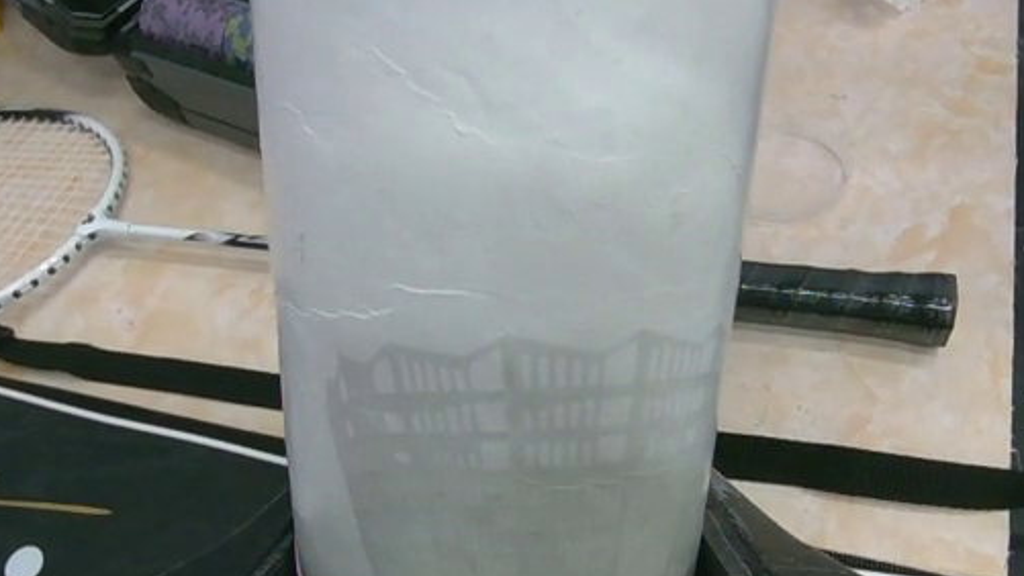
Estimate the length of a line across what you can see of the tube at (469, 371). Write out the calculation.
Real size ≈ 4.7 cm
Endpoints: (281, 371), (720, 371)
Size in the image = 720 − 281 = 439 px
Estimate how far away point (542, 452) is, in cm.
8.7
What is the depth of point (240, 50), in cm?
46.1
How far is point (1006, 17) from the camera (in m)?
0.475
